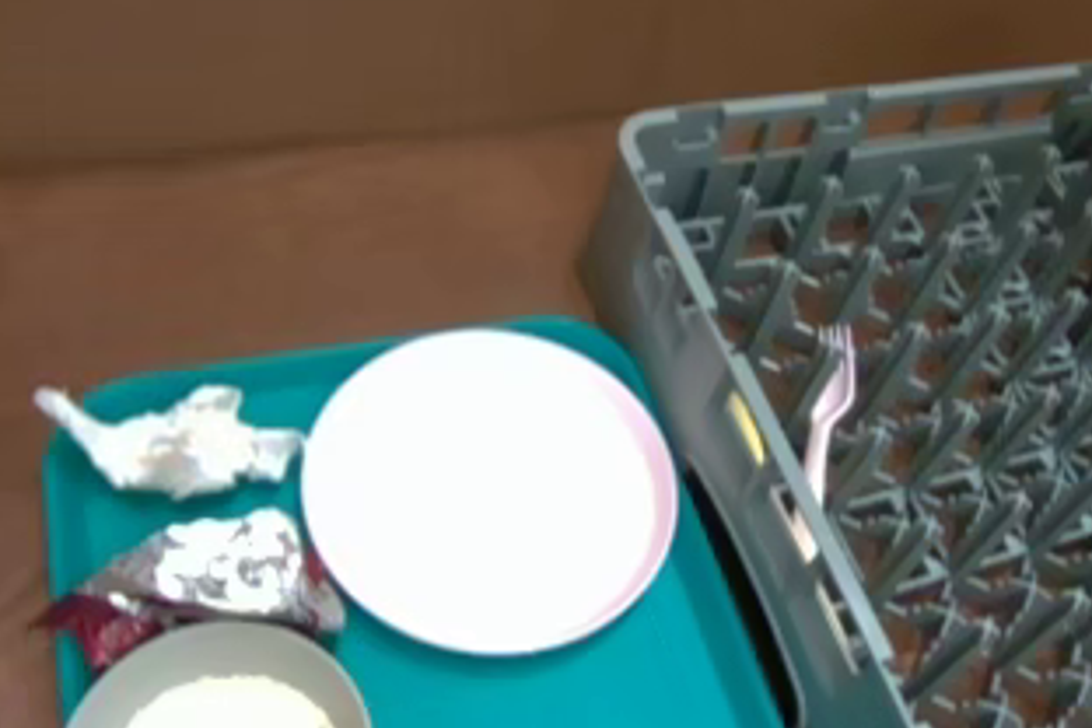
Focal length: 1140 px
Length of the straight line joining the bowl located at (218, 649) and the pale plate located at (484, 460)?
16.8 cm.

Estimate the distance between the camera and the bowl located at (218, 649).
48.1 cm.

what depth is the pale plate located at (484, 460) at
59.4 cm.

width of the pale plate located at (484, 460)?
18.7 cm.

